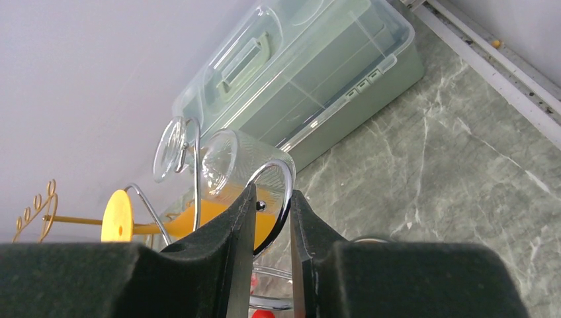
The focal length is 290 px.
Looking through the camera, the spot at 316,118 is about eighteen inches away.
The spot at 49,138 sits twenty-four inches from the camera.
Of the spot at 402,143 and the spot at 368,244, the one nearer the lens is the spot at 368,244.
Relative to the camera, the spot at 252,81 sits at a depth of sixteen inches.
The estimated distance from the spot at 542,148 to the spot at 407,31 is nine inches.
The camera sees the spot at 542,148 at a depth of thirteen inches.
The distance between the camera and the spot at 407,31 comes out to fifteen inches.
